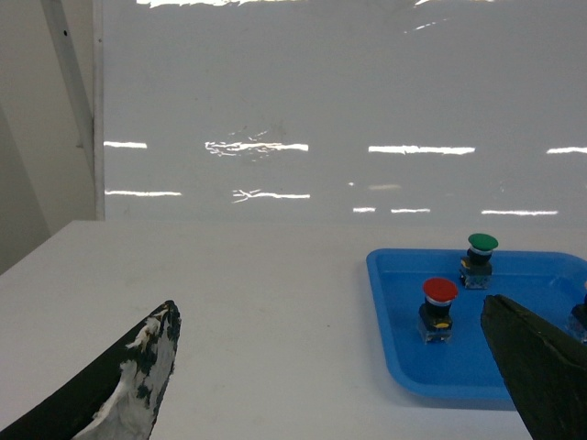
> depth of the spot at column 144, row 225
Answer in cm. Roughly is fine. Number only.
72
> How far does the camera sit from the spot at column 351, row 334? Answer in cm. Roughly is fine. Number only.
46
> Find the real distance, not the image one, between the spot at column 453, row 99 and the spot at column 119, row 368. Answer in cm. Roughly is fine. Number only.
74
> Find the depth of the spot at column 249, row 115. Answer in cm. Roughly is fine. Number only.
71
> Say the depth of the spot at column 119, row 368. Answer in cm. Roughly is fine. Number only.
7
